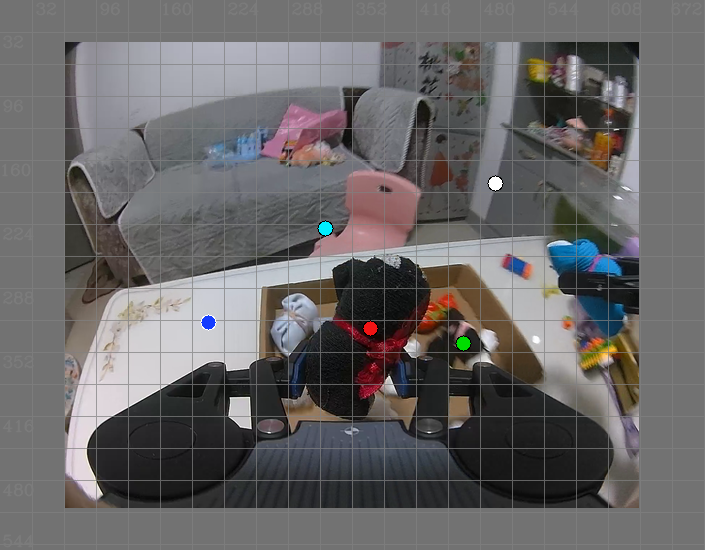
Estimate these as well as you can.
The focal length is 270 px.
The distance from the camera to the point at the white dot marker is 124.8cm.
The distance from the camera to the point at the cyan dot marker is 111.5cm.
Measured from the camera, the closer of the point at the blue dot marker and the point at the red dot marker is the point at the red dot marker.
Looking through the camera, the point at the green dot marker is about 30.9cm away.
